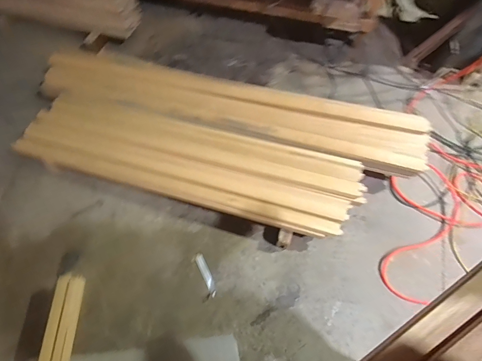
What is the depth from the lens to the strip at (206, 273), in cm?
128.8
